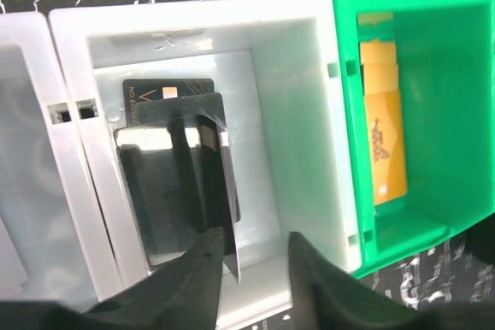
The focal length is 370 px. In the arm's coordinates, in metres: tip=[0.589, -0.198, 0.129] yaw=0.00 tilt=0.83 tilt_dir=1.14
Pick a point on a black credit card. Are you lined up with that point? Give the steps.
Black credit card: pixel (141, 90)
Where the gripper would land if it went straight down: (199, 207)
Offset right in the image ≈ -0.029 m
Offset up in the image ≈ 0.068 m
Image right, in the arm's axes = (cos(yaw), sin(yaw)) = (cos(0.00), sin(0.00)) = (1.000, 0.000)
Image up, in the arm's axes = (-sin(yaw), cos(yaw)) = (0.000, 1.000)
Move = offset right × image right + offset up × image up = -0.029 × (1.000, 0.000) + 0.068 × (0.000, 1.000) = (-0.029, 0.068) m
Goal = tip + move = (0.589, -0.198) + (-0.029, 0.068) = (0.560, -0.130) m
Length of the move = √((-0.029)² + 0.068²) = 0.074 m
Lined up (within 0.02 m)? 0.074 ≥ 0.02, so no
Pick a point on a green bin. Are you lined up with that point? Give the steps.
Green bin: pixel (443, 23)
Where the gripper would land if it went straight down: (199, 207)
Offset right in the image ≈ 0.156 m
Offset up in the image ≈ 0.116 m
Image right, in the arm's axes = (cos(yaw), sin(yaw)) = (cos(0.00), sin(0.00)) = (1.000, 0.000)
Image up, in the arm's axes = (-sin(yaw), cos(yaw)) = (0.000, 1.000)
Move = offset right × image right + offset up × image up = 0.156 × (1.000, 0.000) + 0.116 × (0.000, 1.000) = (0.156, 0.116) m
Goal = tip + move = (0.589, -0.198) + (0.156, 0.116) = (0.745, -0.082) m
Length of the move = √(0.156² + 0.116²) = 0.194 m
Lined up (within 0.02 m)? 0.194 ≥ 0.02, so no
